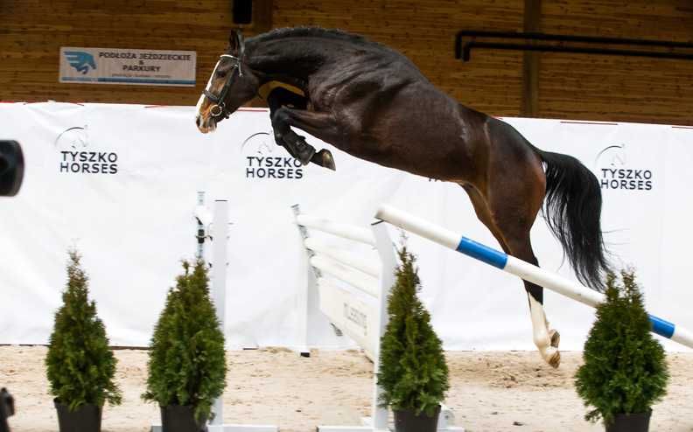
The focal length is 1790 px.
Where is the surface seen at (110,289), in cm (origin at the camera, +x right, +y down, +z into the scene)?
(-161, 50, 1222)

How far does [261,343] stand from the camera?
1259 cm

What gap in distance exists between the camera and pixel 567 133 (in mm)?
13172

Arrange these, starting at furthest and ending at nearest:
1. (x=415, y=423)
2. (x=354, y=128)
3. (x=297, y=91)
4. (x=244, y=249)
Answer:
(x=297, y=91) → (x=244, y=249) → (x=354, y=128) → (x=415, y=423)

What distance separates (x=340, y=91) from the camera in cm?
895

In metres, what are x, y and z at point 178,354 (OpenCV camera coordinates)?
(-0.68, 0.56, 7.21)

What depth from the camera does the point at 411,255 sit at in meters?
7.40

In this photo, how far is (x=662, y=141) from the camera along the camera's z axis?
13.3 meters

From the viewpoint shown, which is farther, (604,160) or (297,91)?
(297,91)

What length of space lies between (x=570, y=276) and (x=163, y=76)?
9612 mm

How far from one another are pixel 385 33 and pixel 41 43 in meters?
4.21

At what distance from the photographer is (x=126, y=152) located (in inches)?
489

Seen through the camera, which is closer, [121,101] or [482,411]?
[482,411]

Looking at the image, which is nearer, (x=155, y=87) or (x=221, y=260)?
(x=221, y=260)

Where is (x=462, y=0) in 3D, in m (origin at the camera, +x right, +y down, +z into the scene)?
(1.46, -2.72, 22.55)

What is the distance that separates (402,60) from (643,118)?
48.1 feet

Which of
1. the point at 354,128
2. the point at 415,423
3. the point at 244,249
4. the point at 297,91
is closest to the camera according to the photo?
the point at 415,423

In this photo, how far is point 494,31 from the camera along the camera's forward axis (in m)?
22.5

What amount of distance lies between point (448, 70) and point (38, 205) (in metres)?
10.9

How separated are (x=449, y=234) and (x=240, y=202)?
5.52m

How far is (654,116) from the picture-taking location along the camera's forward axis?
23.5 m

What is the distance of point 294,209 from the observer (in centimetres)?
1209

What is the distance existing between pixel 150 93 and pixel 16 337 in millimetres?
9632
